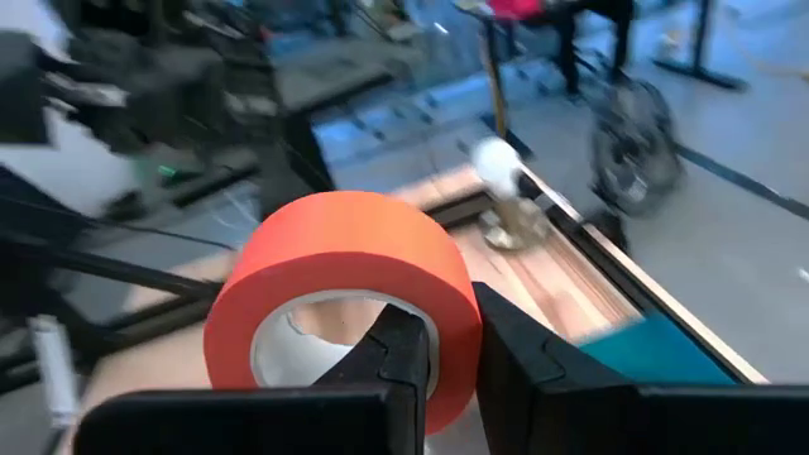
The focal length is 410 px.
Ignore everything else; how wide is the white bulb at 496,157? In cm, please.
5.8 cm
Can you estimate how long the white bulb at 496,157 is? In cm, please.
8.2 cm
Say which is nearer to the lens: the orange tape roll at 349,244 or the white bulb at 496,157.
the orange tape roll
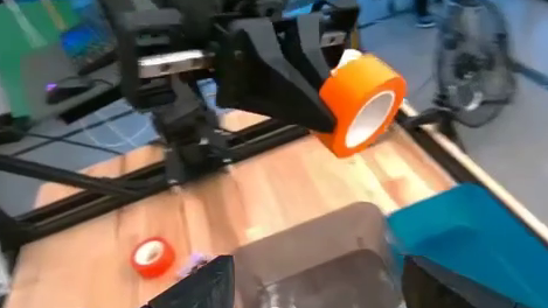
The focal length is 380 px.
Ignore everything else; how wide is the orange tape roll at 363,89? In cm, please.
5.6 cm
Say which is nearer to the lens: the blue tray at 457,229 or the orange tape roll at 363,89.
the orange tape roll
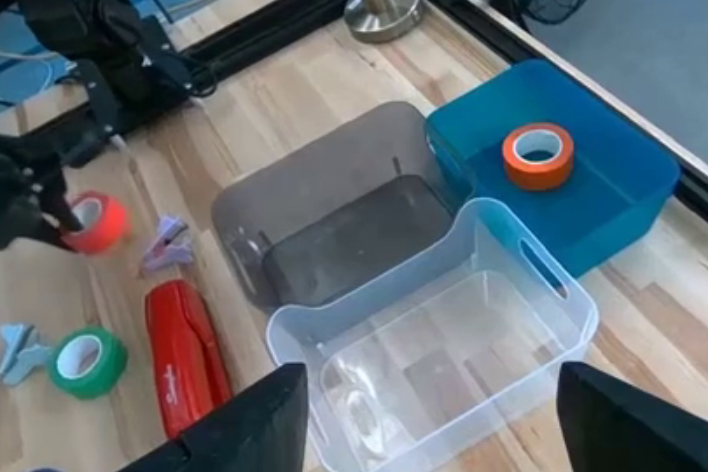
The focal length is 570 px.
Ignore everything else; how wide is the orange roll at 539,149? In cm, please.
5.9 cm
